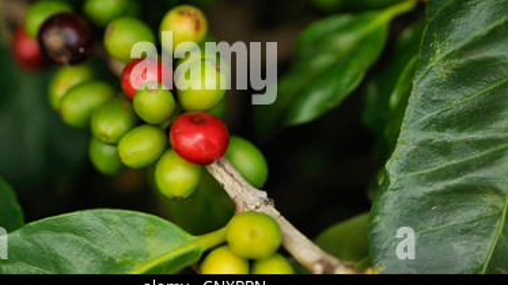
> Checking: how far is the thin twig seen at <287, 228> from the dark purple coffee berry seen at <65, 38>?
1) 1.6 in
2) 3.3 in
2
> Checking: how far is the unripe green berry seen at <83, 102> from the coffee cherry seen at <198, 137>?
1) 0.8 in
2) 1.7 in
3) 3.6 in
2
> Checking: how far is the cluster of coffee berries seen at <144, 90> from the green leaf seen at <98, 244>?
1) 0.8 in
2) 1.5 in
2
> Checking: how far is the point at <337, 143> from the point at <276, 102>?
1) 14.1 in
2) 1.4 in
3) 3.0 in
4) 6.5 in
3
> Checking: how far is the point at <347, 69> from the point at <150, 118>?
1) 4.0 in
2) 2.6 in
2
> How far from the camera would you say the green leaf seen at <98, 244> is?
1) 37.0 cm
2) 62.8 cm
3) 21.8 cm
3
